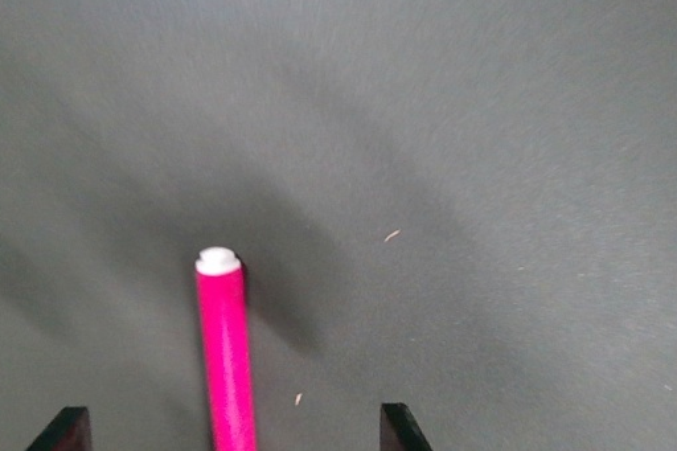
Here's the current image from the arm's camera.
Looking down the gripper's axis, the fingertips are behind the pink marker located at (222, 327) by 0.4 in.
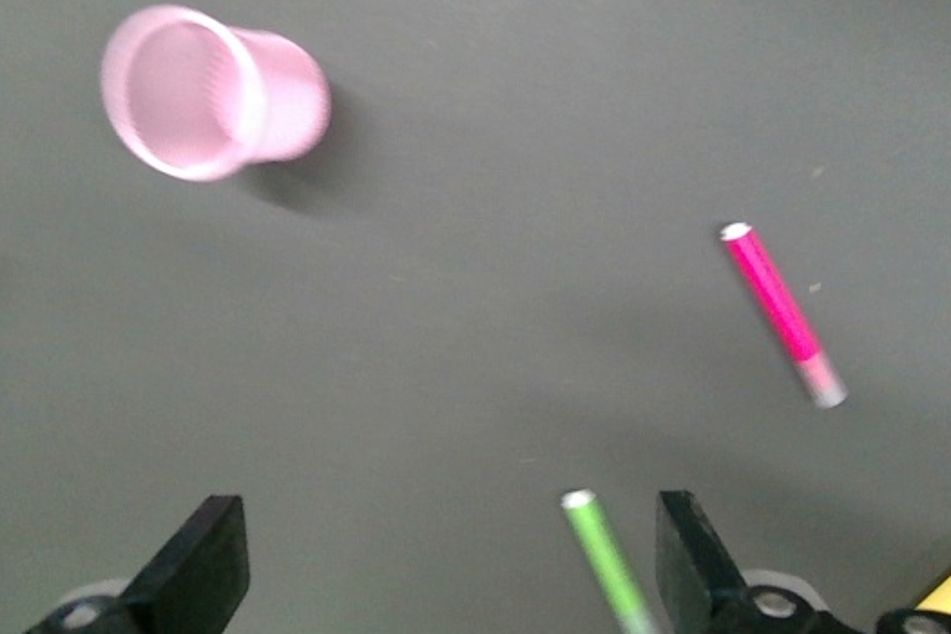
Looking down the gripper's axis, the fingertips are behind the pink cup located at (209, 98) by 12.1 in.
